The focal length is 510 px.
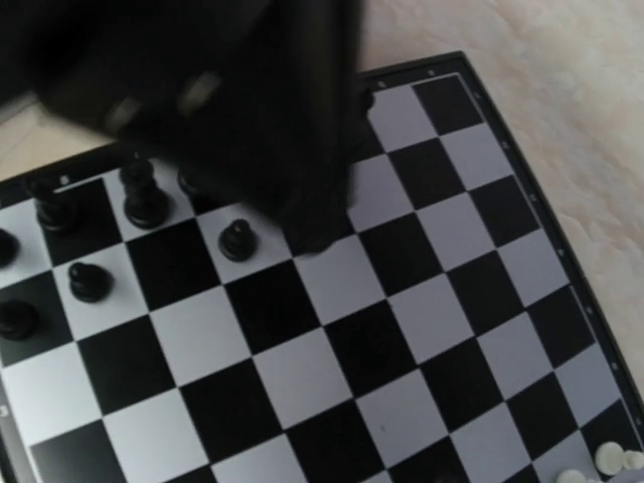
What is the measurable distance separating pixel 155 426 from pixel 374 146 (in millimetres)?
158

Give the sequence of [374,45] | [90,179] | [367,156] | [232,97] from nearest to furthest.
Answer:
[232,97] < [90,179] < [367,156] < [374,45]

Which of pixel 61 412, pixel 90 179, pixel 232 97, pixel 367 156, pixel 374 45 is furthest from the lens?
pixel 374 45

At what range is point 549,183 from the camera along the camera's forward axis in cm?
28.1

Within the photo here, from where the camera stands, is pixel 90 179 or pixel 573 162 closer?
pixel 90 179

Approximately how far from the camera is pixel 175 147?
0.11m

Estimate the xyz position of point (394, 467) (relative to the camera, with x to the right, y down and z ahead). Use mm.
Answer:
(32, 93, 199)

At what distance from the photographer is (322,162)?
107 mm

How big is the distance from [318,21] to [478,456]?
19.3cm

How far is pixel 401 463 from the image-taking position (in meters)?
0.20

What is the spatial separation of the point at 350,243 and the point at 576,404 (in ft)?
0.44

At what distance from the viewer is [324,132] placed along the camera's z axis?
100 millimetres

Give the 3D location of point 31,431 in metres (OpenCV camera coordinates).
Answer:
(-0.110, 0.073, 0.175)

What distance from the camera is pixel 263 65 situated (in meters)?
0.08

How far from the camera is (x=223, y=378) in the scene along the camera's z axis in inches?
7.75

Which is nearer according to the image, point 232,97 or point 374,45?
point 232,97

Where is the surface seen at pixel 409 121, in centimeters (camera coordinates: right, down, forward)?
(4.6, -6.1, 25.2)

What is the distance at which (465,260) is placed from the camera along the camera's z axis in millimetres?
235

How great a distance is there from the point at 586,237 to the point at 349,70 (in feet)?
0.73

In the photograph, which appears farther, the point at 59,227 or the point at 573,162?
the point at 573,162

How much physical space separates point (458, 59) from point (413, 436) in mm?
201

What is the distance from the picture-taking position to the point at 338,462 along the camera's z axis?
0.20 metres

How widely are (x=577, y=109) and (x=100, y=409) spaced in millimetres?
316
